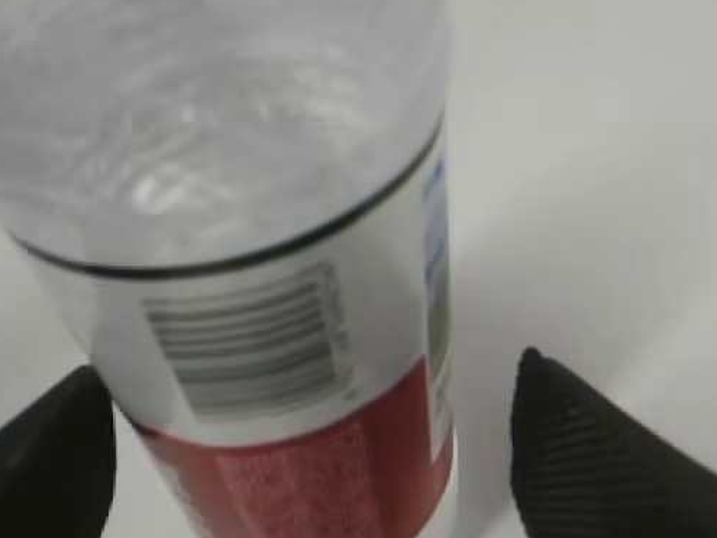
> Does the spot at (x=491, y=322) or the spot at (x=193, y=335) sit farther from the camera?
spot at (x=491, y=322)
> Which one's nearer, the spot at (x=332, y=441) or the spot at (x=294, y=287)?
spot at (x=294, y=287)
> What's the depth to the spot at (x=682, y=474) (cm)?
8.5
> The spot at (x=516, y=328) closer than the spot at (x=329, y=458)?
no
